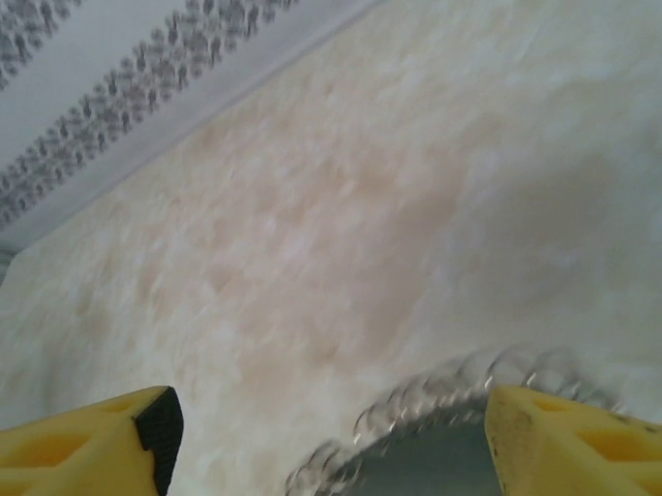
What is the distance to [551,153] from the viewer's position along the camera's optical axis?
0.774 feet

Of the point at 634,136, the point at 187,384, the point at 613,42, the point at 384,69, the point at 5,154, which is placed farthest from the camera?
the point at 5,154

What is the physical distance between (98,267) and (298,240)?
1.133 feet

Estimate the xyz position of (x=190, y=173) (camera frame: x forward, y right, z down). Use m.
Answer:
(0.490, -0.169, -0.096)

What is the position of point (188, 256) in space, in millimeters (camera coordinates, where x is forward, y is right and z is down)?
(415, -145, 5)

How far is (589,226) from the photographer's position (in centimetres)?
20.8

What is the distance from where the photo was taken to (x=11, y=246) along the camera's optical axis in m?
0.80

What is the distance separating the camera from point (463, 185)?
0.26m

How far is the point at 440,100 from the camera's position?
0.30 meters

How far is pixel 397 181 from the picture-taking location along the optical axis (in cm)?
29.5

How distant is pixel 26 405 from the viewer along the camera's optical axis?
48.5cm

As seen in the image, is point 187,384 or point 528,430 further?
point 187,384

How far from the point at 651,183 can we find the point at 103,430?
0.24 meters

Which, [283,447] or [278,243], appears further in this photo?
[278,243]

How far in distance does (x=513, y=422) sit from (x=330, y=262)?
22.4 cm

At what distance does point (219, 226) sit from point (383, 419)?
25.5 centimetres

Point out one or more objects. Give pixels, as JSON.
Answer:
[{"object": "keyring", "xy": [434, 463]}, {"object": "chain", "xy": [414, 411]}]

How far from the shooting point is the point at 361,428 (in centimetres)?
23.2
